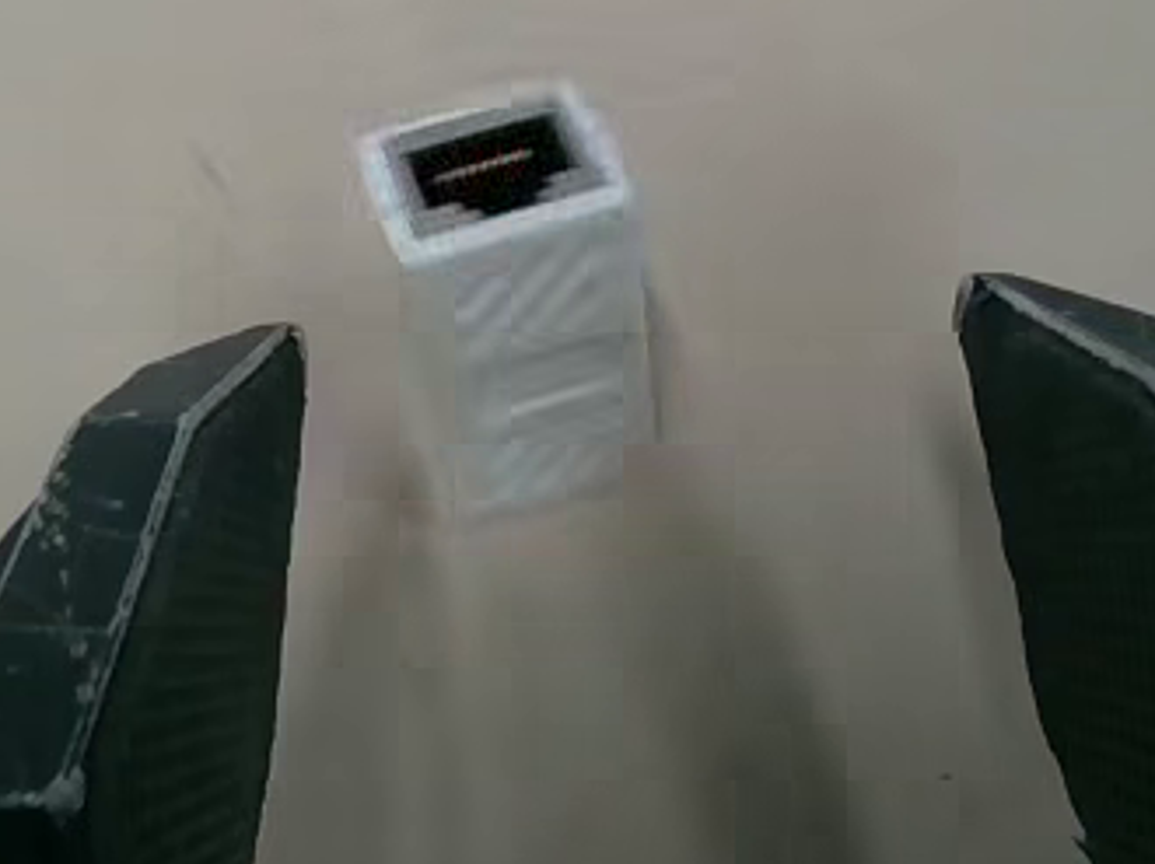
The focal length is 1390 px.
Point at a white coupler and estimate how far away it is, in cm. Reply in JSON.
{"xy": [512, 309], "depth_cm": 10.8}
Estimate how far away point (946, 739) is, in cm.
10.1
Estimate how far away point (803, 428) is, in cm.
12.4
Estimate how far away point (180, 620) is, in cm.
6.9
